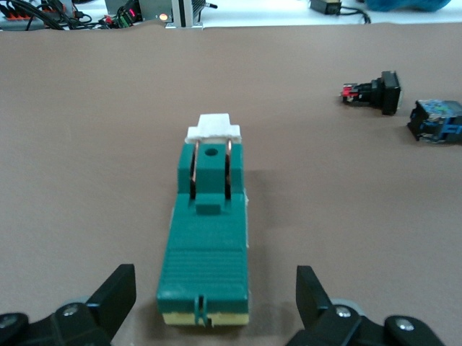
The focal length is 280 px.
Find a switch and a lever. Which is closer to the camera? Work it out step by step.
Switch: at (206, 246), depth ≈ 14.8 cm
Lever: at (214, 129), depth ≈ 20.0 cm
Depths: 14.8 < 20.0
Answer: switch
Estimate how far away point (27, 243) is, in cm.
18.7
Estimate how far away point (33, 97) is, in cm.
35.7
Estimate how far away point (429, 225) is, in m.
0.20
